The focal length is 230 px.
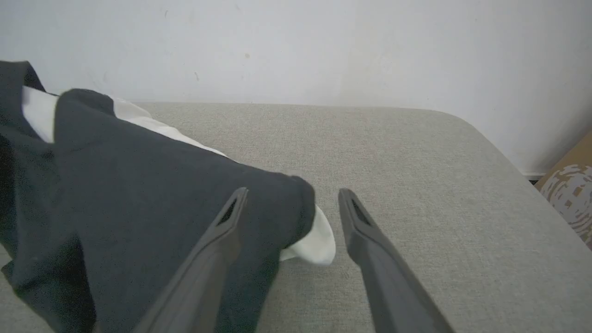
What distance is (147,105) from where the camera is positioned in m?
0.407

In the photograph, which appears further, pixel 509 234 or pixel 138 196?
pixel 509 234

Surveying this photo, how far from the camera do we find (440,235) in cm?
21.7

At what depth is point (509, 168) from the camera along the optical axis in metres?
0.314

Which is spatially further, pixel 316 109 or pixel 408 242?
pixel 316 109

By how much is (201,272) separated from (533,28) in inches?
27.33

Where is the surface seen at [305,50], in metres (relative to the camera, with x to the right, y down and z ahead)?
(0.024, -0.245, 0.481)

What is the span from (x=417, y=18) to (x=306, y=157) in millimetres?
380

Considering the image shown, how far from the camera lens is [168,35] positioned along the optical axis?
18.31 inches

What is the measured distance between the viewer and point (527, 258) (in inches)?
8.16

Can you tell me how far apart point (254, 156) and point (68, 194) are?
175 millimetres

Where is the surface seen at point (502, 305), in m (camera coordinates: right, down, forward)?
(0.170, 0.113, 0.177)

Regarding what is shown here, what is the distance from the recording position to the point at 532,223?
23.9cm

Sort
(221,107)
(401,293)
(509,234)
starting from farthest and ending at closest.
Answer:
(221,107)
(509,234)
(401,293)

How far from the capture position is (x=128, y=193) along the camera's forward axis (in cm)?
15.3

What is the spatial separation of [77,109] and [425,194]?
1.094 ft

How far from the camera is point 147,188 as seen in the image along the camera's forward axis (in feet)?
0.500

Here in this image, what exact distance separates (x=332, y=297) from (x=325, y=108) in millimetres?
325

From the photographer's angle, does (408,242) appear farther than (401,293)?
Yes

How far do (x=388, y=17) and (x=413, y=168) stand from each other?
1.067 ft

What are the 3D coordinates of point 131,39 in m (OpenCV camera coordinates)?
(-0.348, -0.270, 0.471)

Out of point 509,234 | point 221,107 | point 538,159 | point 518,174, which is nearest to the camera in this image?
point 509,234

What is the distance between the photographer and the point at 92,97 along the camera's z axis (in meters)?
0.198
